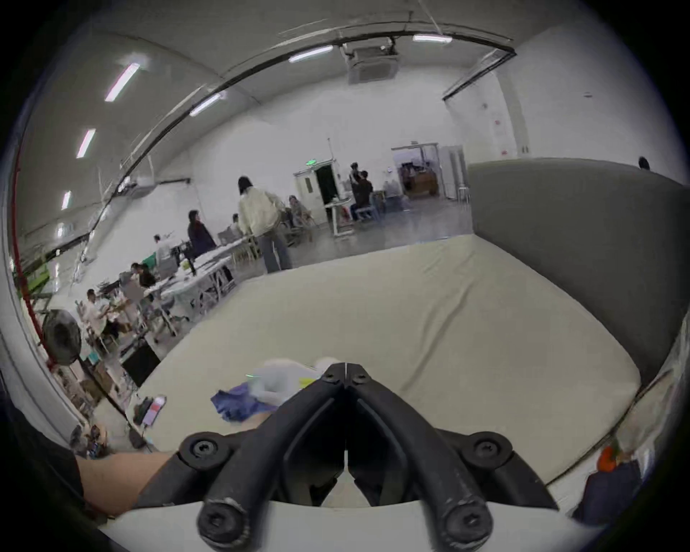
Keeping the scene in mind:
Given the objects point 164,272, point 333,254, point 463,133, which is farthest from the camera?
point 463,133

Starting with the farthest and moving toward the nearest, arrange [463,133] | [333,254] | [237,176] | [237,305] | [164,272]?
[237,176] > [463,133] > [333,254] > [164,272] > [237,305]

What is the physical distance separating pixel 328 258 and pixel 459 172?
506.9 centimetres

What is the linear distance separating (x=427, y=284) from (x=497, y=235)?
611 mm

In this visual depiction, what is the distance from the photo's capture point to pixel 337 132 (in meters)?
5.817

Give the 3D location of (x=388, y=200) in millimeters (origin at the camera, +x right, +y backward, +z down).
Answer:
(1320, -5873, -2313)

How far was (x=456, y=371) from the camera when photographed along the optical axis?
45.1 cm

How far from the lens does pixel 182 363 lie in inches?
29.63

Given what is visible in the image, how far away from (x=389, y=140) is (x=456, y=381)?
7338mm

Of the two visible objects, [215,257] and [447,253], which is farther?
[215,257]

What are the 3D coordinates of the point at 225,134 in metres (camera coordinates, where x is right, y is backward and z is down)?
(-4.667, -5.787, -5.528)

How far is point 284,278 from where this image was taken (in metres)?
1.483

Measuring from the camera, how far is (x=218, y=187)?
6.702 meters

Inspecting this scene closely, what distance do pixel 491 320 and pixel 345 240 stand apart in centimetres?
379.6

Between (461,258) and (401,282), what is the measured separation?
1.322ft

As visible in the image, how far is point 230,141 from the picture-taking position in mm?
5937

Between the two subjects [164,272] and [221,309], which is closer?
[221,309]

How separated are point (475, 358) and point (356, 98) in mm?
7865

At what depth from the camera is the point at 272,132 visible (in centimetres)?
584.2

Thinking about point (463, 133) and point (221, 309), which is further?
point (463, 133)

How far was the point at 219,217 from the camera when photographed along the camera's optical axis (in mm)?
7239

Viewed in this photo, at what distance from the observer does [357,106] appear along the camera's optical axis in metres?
5.365

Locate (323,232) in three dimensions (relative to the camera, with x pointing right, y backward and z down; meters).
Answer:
(-0.625, -5.755, -1.260)
